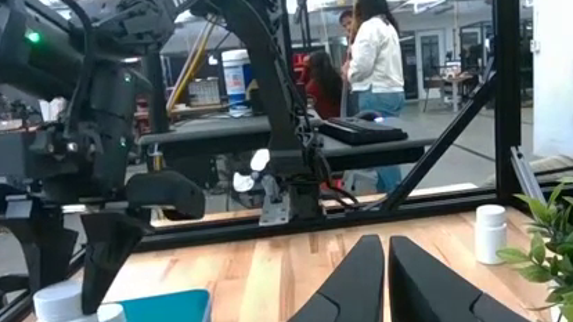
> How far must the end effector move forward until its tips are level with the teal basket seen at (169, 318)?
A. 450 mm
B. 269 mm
B.
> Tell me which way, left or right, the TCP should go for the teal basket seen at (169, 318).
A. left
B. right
A.
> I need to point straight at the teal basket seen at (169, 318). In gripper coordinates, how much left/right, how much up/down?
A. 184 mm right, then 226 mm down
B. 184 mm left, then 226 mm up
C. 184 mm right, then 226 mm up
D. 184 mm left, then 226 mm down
D.
